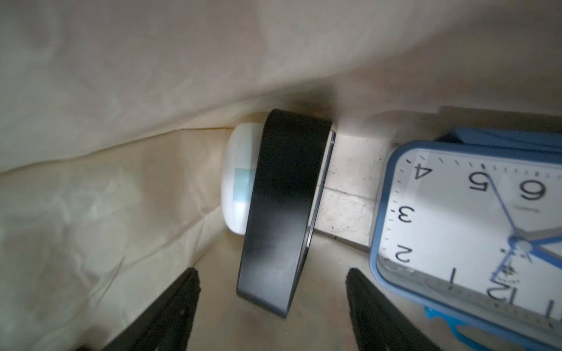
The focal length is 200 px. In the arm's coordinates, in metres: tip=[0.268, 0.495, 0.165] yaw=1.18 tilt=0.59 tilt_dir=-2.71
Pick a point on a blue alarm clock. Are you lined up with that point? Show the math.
Blue alarm clock: pixel (467, 246)
Going straight down, the gripper lands at: (298, 252)
Error right in the picture ≈ 0.094 m
Error up in the picture ≈ 0.006 m
Picture right, in the arm's axes = (cos(yaw), sin(yaw)) = (cos(1.18), sin(1.18)) = (0.381, 0.925)
Picture up, in the arm's axes = (-sin(yaw), cos(yaw)) = (-0.925, 0.381)
Move = error right · picture right + error up · picture up = 0.094 · (0.381, 0.925) + 0.006 · (-0.925, 0.381) = (0.030, 0.089) m
Target = tip + move = (0.268, 0.495) + (0.030, 0.089) = (0.298, 0.584) m
Length of the move = √(0.030² + 0.089²) = 0.094 m
Lined up (within 0.02 m)? 0.094 ≥ 0.02, so no
